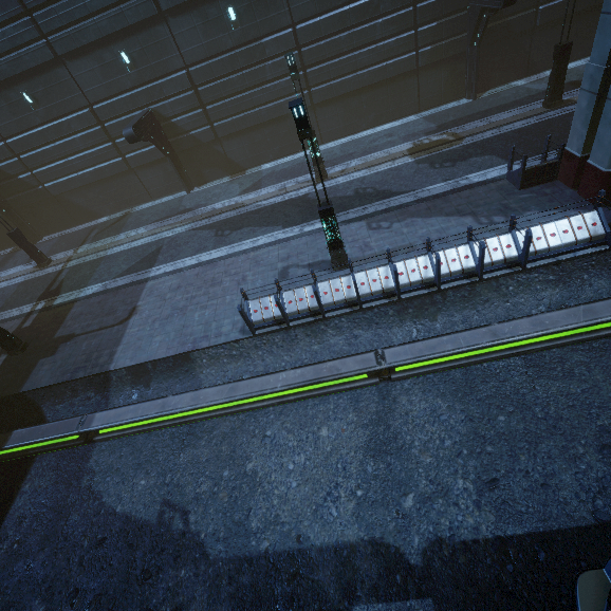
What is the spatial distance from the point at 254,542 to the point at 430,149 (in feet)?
57.7

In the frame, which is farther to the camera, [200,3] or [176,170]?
[176,170]

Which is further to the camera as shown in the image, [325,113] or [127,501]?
[325,113]

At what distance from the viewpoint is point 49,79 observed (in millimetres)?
18230

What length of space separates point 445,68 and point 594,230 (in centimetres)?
1448

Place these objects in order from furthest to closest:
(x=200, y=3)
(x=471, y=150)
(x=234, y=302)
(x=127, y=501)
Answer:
(x=200, y=3) > (x=471, y=150) > (x=234, y=302) > (x=127, y=501)

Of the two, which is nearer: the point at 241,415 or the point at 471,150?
the point at 241,415

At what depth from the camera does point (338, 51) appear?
17967 millimetres

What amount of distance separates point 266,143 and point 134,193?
379 inches

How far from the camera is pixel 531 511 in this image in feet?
22.7

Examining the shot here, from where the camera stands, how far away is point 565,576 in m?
6.14

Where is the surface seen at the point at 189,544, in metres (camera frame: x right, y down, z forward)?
(-2.86, 5.92, 8.29)

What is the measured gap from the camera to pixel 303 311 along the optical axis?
10975 mm

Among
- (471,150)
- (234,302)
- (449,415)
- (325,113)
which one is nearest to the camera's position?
(449,415)

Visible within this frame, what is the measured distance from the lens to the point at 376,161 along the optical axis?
1747 cm

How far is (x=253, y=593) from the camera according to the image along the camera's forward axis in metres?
7.26

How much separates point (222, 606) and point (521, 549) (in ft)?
20.7

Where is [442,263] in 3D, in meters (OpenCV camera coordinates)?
(4.15, -1.26, 10.29)

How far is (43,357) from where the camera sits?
13802mm

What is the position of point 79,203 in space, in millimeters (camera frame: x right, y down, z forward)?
(-15391, -6954, 23030)

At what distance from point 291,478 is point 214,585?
2.75 metres

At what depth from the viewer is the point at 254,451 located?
9.52 meters

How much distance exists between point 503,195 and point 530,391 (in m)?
7.63
